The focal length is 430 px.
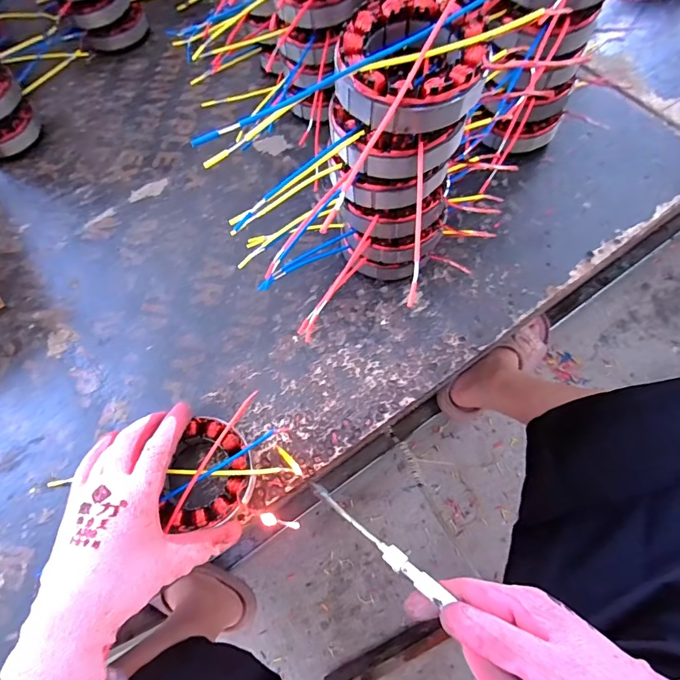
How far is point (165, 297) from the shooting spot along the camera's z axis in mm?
414

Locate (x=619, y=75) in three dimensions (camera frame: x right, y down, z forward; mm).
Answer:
(303, -286, 519)

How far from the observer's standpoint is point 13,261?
43.5 cm

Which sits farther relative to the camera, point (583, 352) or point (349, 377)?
point (583, 352)

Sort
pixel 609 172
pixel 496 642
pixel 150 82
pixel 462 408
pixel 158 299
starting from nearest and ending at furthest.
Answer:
pixel 496 642 < pixel 158 299 < pixel 609 172 < pixel 150 82 < pixel 462 408

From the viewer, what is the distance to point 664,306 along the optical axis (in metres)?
0.993

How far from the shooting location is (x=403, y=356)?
386 mm

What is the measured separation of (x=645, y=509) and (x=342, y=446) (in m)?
0.352

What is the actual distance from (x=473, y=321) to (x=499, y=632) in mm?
244

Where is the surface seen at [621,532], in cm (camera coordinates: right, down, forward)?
(30.3, 21.1, 47.2)

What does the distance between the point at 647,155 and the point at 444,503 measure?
2.090ft

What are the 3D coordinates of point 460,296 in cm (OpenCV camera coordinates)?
(11.0, -3.8, 41.3)

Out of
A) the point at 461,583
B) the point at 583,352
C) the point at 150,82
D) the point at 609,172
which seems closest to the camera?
the point at 461,583

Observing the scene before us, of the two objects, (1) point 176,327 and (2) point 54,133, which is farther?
(2) point 54,133

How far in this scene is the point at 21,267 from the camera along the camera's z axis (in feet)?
1.422

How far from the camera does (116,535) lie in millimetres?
244

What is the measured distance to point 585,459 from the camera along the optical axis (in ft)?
1.789

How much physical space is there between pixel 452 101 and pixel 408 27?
0.217 feet

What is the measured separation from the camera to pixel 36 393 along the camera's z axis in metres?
0.370

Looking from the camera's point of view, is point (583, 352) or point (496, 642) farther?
point (583, 352)

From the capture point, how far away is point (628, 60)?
52.0 centimetres

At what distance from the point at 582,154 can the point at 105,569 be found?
567 mm

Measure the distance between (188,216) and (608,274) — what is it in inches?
31.26
